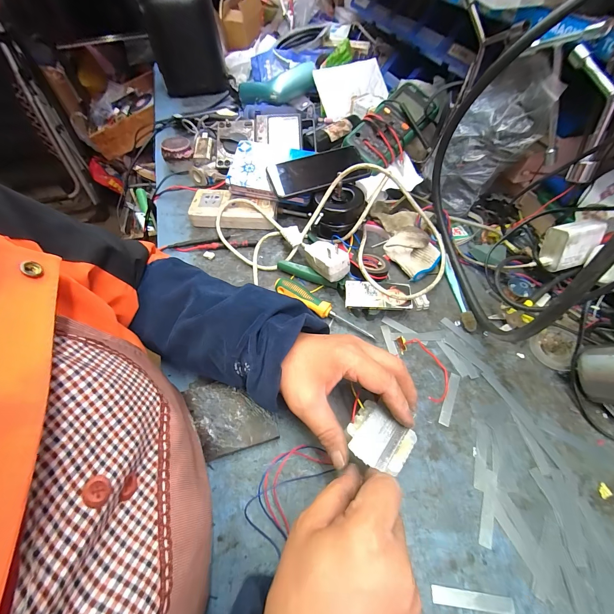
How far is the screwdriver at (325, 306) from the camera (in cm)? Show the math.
Edge pixels: (275, 280), (375, 339)
True size across the view ≈ 15.9 cm
Apparent size = √((375 - 275)² + (339 - 280)²) = 116 px
Focal length ≈ 280 px
Distance = focal length · true size / apparent size = 280 · 15.9 / 116 = 38.4 cm
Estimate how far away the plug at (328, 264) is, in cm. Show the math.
Edge pixels: (303, 244), (345, 276)
True size across the view ≈ 7.5 cm
Apparent size = √((345 - 303)² + (276 - 244)²) = 53 px
Distance = focal length · true size / apparent size = 280 · 7.5 / 53 = 39.6 cm
